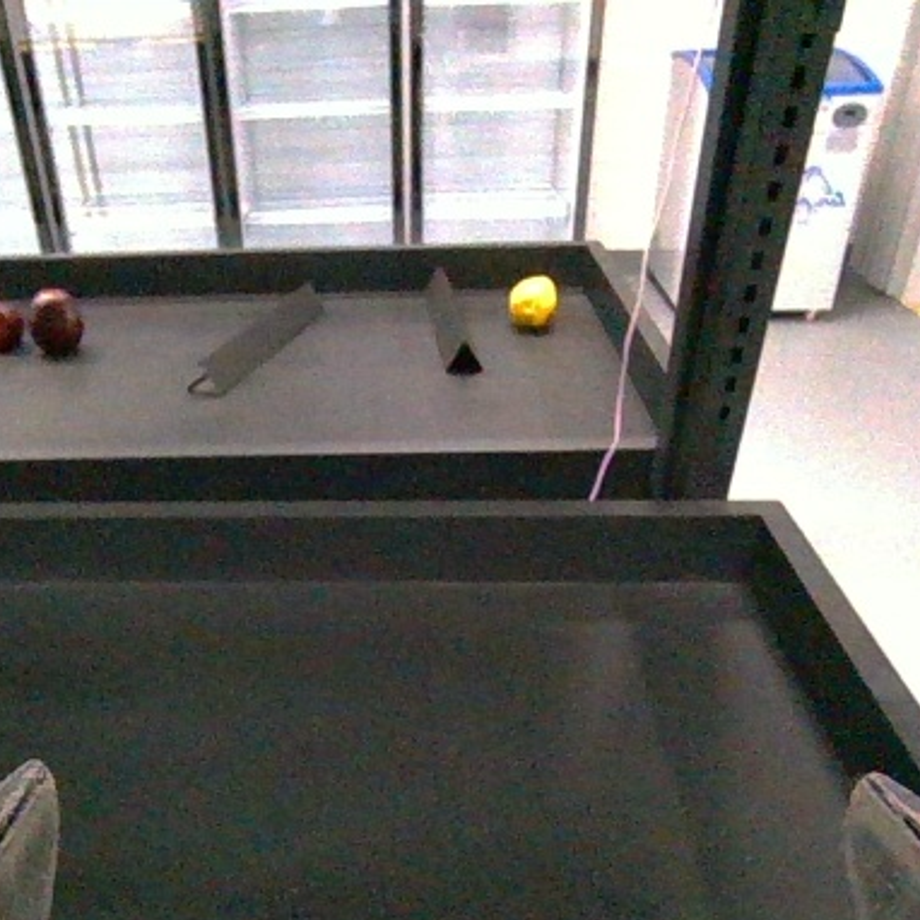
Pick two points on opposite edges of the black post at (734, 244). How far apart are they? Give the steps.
Actual span ≈ 6.9 cm
Edge pixels: (691, 234), (782, 256)
Span in the image = √((782 - 691)² + (256 - 234)²) = 94 px
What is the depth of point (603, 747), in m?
0.675
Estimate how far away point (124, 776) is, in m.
0.654
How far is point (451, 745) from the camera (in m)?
0.679
